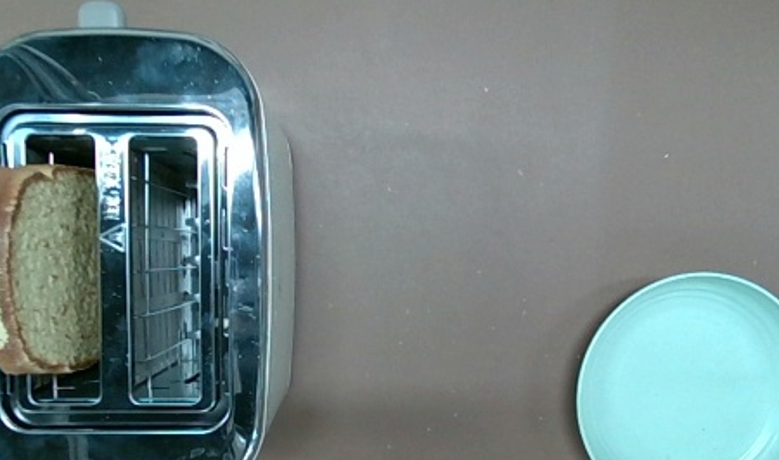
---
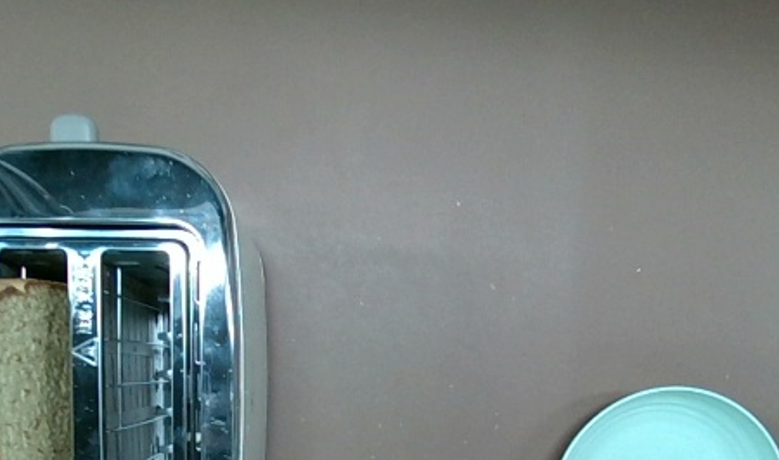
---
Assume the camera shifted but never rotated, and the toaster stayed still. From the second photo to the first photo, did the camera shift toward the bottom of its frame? yes
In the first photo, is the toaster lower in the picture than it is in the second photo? no
